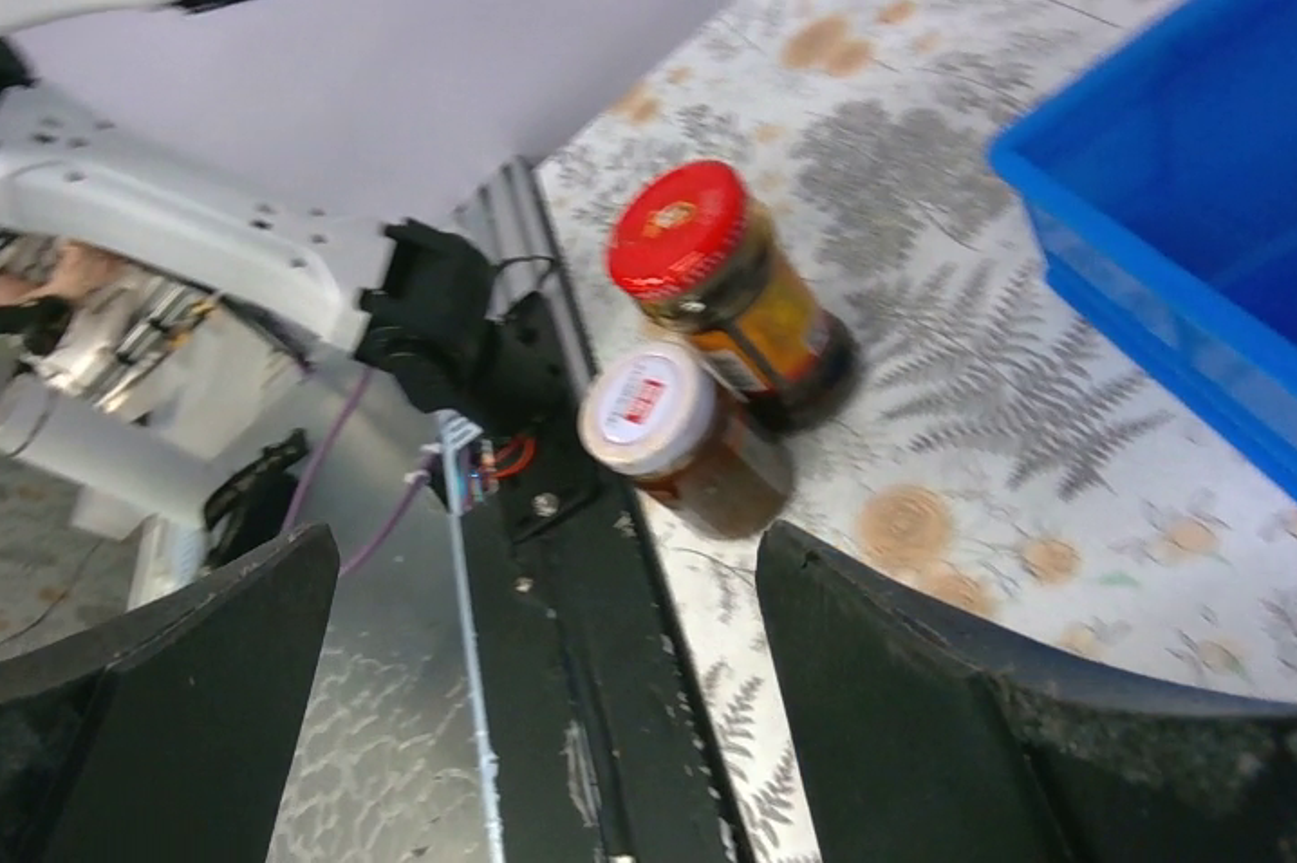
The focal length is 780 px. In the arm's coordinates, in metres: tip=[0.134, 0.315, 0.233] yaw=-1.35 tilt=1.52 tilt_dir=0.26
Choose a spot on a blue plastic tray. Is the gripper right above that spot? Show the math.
Blue plastic tray: pixel (1155, 163)
Going straight down, the gripper lands at: (923, 763)
Offset right in the picture ~ 0.156 m
Offset up in the picture ~ 0.199 m
Picture right, in the arm's axes = (cos(yaw), sin(yaw)) = (cos(-1.35), sin(-1.35)) = (0.219, -0.976)
Picture up, in the arm's axes = (-sin(yaw), cos(yaw)) = (0.976, 0.219)
Move = offset right * picture right + offset up * picture up = 0.156 * (0.219, -0.976) + 0.199 * (0.976, 0.219) = (0.228, -0.109) m
New position = tip + move = (0.134, 0.315) + (0.228, -0.109) = (0.362, 0.206) m
Distance to move = sqrt(0.228**2 + (-0.109)**2) = 0.253 m
Lined up (within 0.02 m)? 0.253 >= 0.02, so no
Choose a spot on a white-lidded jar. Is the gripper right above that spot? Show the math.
White-lidded jar: pixel (665, 428)
Going straight down, the gripper lands at: (923, 763)
Offset right in the picture ~ -0.042 m
Offset up in the picture ~ 0.121 m
Picture right, in the arm's axes = (cos(yaw), sin(yaw)) = (cos(-1.35), sin(-1.35)) = (0.219, -0.976)
Picture up, in the arm's axes = (-sin(yaw), cos(yaw)) = (0.976, 0.219)
Move = offset right * picture right + offset up * picture up = -0.042 * (0.219, -0.976) + 0.121 * (0.976, 0.219) = (0.109, 0.067) m
New position = tip + move = (0.134, 0.315) + (0.109, 0.067) = (0.243, 0.382) m
Distance to move = sqrt(0.109**2 + 0.067**2) = 0.128 m
Lined up (within 0.02 m)? 0.128 >= 0.02, so no
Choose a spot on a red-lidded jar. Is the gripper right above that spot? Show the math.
Red-lidded jar: pixel (701, 268)
Going straight down, the gripper lands at: (923, 763)
Offset right in the picture ~ 0.001 m
Offset up in the picture ~ 0.157 m
Picture right, in the arm's axes = (cos(yaw), sin(yaw)) = (cos(-1.35), sin(-1.35)) = (0.219, -0.976)
Picture up, in the arm's axes = (-sin(yaw), cos(yaw)) = (0.976, 0.219)
Move = offset right * picture right + offset up * picture up = 0.001 * (0.219, -0.976) + 0.157 * (0.976, 0.219) = (0.153, 0.033) m
New position = tip + move = (0.134, 0.315) + (0.153, 0.033) = (0.287, 0.348) m
Distance to move = sqrt(0.153**2 + 0.033**2) = 0.157 m
Lined up (within 0.02 m)? 0.157 >= 0.02, so no
